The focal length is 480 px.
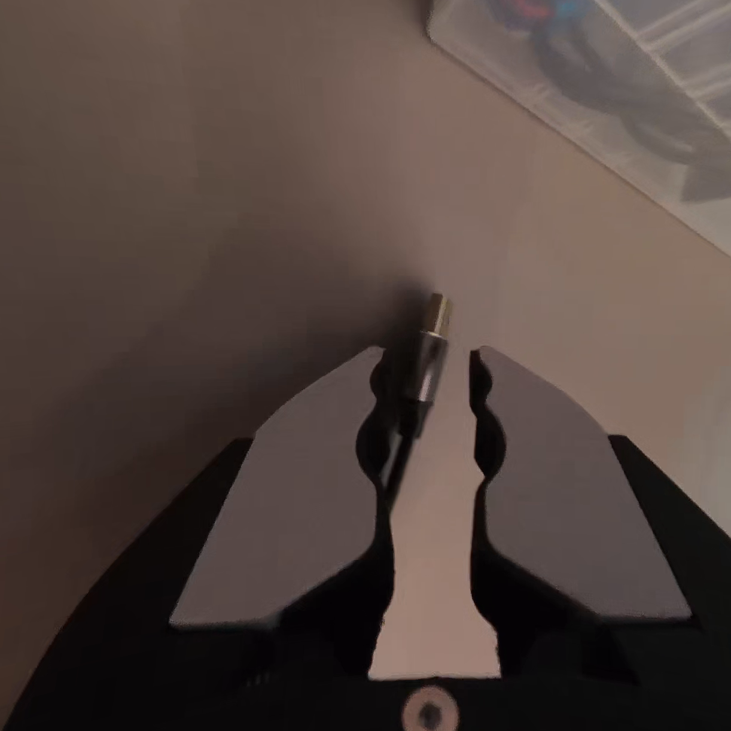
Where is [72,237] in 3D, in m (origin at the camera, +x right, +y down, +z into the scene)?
(-0.062, -0.028, 0.117)

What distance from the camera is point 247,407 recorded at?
13.4 cm

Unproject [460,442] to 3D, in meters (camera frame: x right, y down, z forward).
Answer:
(0.035, 0.027, 0.163)

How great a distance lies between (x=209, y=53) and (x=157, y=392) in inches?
3.26

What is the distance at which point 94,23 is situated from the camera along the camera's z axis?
117 millimetres

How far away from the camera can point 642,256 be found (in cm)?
19.9

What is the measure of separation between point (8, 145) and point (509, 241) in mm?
135

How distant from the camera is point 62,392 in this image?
11.7 centimetres

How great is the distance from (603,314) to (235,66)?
0.15 m

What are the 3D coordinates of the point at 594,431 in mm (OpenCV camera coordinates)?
(46, 13, 90)

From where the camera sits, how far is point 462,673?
0.17 metres

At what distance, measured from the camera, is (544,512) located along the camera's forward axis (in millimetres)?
74

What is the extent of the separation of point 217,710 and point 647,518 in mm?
64

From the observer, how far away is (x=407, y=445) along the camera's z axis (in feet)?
0.48

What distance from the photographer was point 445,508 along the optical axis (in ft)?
0.53

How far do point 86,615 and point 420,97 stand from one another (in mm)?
151

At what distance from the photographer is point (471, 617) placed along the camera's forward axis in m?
0.17
